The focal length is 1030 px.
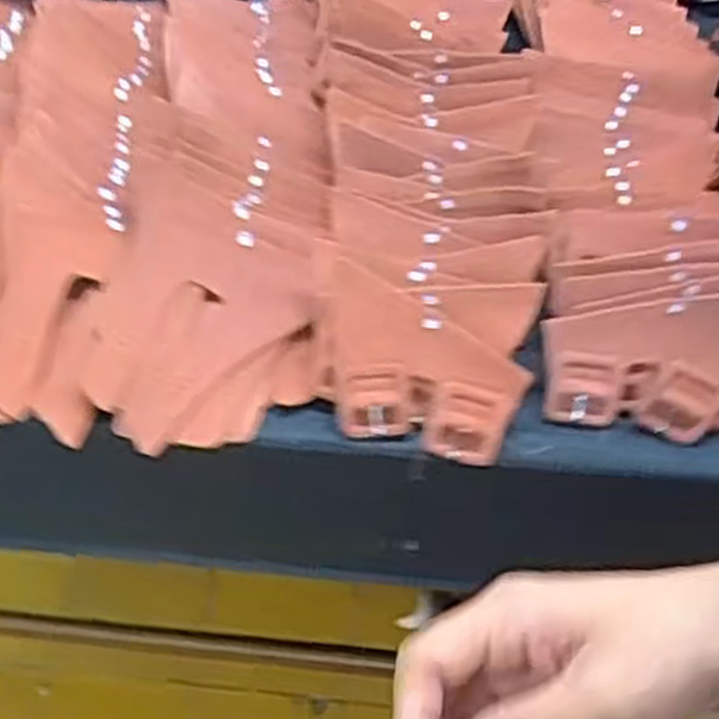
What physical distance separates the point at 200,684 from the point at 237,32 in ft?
2.832

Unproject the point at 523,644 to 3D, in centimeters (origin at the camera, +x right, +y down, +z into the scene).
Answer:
(5.4, 9.4, 34.9)

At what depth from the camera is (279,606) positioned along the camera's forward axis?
1184 millimetres

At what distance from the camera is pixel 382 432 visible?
711mm

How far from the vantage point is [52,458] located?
2.313 ft

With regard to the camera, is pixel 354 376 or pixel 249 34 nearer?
pixel 354 376

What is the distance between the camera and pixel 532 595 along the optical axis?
35.8cm

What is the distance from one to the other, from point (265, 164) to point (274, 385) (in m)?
0.174

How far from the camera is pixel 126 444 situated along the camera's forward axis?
694 millimetres

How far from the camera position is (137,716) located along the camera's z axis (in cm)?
132.7

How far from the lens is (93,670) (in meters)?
1.338

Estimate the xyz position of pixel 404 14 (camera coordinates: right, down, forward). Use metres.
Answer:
(0.035, -0.274, 0.819)

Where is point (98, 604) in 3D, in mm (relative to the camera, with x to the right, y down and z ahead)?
(-308, 290, 1196)

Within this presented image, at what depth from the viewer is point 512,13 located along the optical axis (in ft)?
2.865

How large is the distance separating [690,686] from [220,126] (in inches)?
20.95

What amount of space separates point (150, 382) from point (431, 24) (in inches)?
14.31

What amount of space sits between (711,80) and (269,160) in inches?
14.33

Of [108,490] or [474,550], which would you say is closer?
[108,490]

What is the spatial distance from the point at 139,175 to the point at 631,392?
0.373 metres

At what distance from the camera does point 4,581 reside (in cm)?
119.1

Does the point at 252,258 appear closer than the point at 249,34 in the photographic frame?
Yes
